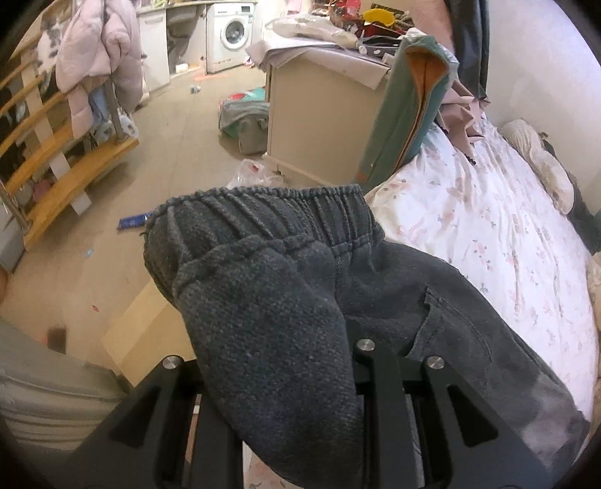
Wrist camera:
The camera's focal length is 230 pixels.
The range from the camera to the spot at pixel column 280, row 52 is 0.439m.
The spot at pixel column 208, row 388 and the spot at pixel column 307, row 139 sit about 0.717m from each other.
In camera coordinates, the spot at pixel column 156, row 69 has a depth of 1.242m.
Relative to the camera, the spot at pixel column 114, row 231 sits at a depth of 0.710m.
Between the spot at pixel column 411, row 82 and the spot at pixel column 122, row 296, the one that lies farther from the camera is the spot at pixel column 122, row 296.
